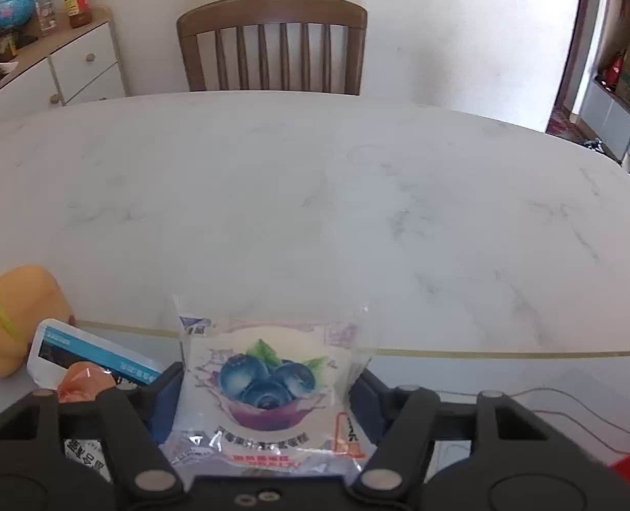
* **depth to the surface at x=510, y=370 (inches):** 7.1
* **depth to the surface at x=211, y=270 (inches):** 8.6
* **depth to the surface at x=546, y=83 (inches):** 35.3
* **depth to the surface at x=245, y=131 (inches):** 12.9
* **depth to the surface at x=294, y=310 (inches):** 8.0
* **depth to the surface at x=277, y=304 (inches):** 8.1
